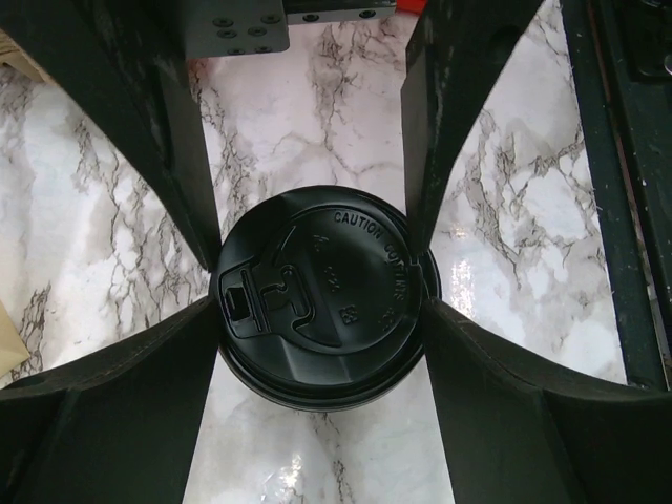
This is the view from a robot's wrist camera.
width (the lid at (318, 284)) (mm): 74
